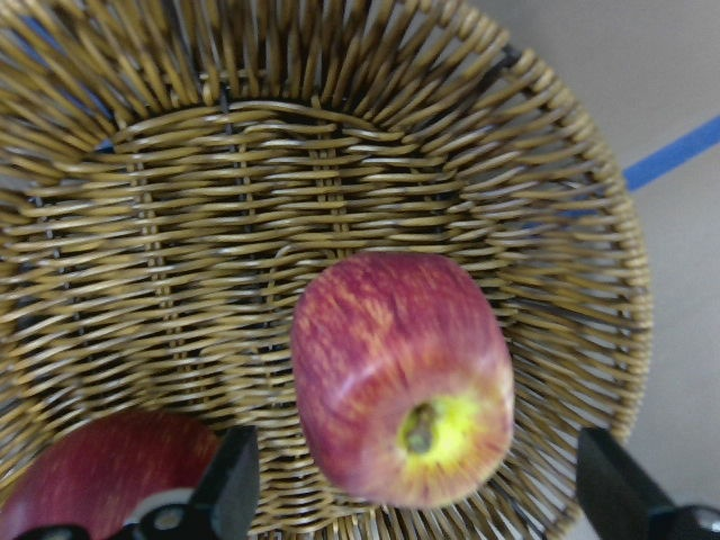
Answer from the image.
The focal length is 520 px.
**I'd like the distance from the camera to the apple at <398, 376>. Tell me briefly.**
0.125 m from the camera.

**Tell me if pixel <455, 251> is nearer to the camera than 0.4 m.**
yep

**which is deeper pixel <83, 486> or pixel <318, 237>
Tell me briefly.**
Farther: pixel <318, 237>

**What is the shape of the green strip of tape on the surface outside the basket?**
The strip is blue and straight.

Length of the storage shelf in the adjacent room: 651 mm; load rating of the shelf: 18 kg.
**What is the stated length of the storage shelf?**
651 mm

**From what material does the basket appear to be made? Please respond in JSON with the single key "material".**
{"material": "wicker"}

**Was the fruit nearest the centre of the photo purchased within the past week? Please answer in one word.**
Unknown

